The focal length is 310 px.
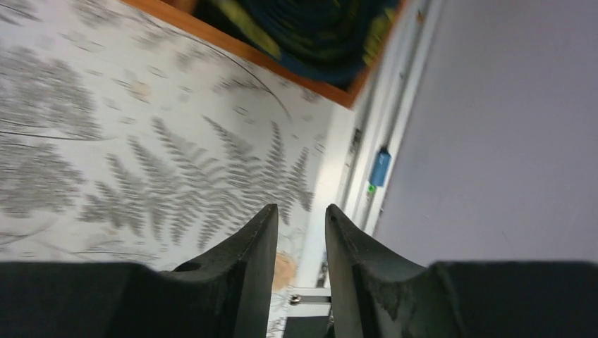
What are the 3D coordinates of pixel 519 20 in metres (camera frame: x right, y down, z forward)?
(0.142, -0.100, 0.197)

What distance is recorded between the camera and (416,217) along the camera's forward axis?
0.869 ft

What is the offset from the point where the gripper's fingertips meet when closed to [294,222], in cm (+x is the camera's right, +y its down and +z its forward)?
(-0.5, 2.0, 8.1)

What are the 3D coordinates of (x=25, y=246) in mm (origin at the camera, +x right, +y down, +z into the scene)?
(-186, 50, 202)

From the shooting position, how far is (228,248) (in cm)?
9.0

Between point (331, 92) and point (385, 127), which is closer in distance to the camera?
point (331, 92)

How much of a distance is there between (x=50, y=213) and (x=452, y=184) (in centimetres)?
28.6

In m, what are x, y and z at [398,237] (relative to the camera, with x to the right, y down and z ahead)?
(0.089, 0.060, 0.281)

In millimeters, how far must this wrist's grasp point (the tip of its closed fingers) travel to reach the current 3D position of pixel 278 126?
72

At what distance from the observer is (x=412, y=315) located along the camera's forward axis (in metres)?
0.039

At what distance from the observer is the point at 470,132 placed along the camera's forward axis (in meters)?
0.225

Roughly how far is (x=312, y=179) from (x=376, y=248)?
133 mm

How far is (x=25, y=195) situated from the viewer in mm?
190

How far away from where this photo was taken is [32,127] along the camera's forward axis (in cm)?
17.6

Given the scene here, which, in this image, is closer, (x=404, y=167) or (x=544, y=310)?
(x=544, y=310)

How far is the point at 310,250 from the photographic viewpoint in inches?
9.54

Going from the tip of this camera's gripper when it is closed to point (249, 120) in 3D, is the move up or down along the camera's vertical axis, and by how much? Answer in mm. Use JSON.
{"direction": "up", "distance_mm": 51}

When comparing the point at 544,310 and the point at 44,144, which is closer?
the point at 544,310

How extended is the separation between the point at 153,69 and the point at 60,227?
125 millimetres

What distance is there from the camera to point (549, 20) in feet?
0.609

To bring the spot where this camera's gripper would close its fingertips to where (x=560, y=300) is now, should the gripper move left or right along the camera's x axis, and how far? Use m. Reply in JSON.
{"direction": "right", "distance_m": 0.028}

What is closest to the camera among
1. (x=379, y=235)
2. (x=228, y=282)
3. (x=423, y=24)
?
(x=228, y=282)

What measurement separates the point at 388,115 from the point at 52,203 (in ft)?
0.819

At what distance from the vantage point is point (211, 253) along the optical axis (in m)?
0.087

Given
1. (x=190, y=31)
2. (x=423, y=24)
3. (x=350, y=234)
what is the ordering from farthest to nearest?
(x=423, y=24) > (x=190, y=31) > (x=350, y=234)

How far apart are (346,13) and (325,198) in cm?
12.5

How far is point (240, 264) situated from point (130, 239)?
6.88 inches
